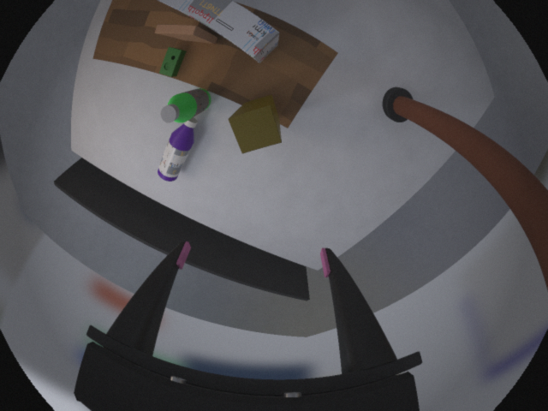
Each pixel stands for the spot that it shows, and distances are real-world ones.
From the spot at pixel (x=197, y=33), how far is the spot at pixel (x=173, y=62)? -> ~126mm.
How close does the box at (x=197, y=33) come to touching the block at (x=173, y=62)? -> ~23mm.
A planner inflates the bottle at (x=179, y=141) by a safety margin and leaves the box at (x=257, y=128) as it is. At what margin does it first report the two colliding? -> ~110mm.
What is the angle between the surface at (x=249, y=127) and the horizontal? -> ~0°.
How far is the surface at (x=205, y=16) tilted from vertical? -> ~90°.
